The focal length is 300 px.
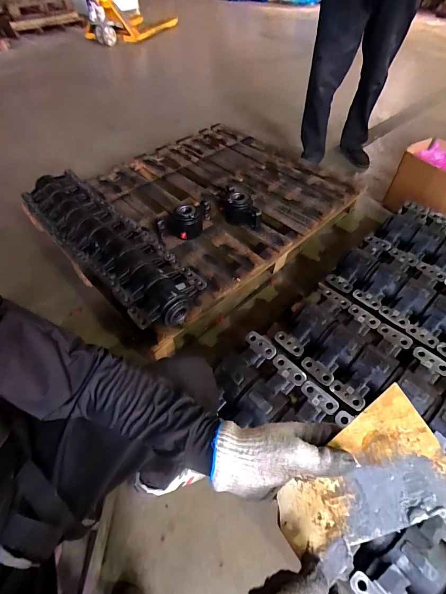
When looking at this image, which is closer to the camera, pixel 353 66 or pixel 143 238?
pixel 143 238

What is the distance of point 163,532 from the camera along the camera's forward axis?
68.4cm

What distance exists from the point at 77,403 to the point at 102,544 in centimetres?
50.7

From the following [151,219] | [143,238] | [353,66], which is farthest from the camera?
[353,66]

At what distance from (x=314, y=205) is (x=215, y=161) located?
590 mm

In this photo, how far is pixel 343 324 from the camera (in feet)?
2.582

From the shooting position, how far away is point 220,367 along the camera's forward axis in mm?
685

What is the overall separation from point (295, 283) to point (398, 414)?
832 mm

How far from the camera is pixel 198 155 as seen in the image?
1.640 metres

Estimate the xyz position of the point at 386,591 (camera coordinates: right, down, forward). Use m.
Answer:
(0.270, 0.488, 0.499)

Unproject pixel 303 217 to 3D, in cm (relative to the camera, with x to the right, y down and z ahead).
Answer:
(32.8, -32.6, 123.4)

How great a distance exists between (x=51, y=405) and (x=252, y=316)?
0.786 metres

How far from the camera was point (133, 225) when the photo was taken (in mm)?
1065

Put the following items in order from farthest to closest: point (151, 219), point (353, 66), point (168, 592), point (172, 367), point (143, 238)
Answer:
1. point (353, 66)
2. point (151, 219)
3. point (143, 238)
4. point (168, 592)
5. point (172, 367)

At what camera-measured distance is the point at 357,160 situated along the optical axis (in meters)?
1.773

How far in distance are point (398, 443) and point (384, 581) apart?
0.383 meters

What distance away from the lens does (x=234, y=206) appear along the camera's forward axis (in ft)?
3.887

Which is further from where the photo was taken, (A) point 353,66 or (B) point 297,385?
(A) point 353,66

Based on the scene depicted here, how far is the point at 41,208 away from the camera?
1.203 metres

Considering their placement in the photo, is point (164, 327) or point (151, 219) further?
point (151, 219)

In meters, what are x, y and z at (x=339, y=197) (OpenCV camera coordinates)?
(0.516, -0.443, 1.337)

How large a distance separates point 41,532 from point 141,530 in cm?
34.7

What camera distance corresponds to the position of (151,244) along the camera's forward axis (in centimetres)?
100.9
